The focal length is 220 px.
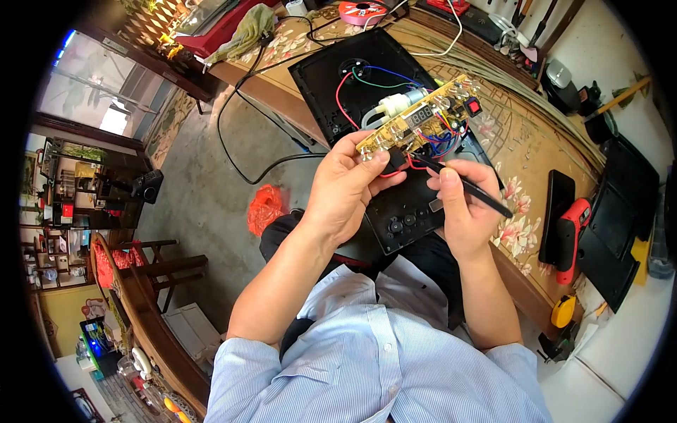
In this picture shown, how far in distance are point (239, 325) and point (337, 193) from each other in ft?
0.74

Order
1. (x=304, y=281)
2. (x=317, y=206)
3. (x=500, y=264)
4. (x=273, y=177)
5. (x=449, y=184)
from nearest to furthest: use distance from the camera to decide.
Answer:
1. (x=449, y=184)
2. (x=317, y=206)
3. (x=304, y=281)
4. (x=500, y=264)
5. (x=273, y=177)

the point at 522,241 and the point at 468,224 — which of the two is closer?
the point at 468,224

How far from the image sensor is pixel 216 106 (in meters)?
1.25

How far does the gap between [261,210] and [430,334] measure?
1027 mm

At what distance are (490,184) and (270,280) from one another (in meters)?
0.27

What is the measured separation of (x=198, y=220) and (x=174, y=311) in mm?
703

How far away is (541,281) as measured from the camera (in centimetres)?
26.3

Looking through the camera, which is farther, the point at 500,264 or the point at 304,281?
the point at 500,264

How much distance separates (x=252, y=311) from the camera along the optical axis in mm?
243

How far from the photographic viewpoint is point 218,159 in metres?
1.23

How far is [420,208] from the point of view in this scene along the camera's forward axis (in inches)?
11.05

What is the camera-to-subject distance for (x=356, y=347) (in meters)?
0.27

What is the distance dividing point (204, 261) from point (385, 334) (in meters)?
1.40

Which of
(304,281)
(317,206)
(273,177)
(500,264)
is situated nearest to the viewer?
(317,206)

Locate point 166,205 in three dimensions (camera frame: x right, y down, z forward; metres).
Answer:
(-1.501, -0.084, 1.287)

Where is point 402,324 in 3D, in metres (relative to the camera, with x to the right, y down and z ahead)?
(0.072, 0.152, 0.271)

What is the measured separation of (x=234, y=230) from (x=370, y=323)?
1162 millimetres

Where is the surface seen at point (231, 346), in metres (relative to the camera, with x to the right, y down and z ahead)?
(-0.165, 0.179, 0.224)

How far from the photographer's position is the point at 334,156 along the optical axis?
231 mm

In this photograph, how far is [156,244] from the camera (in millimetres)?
1074

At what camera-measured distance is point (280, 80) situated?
35.2cm

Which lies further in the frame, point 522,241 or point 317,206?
point 522,241
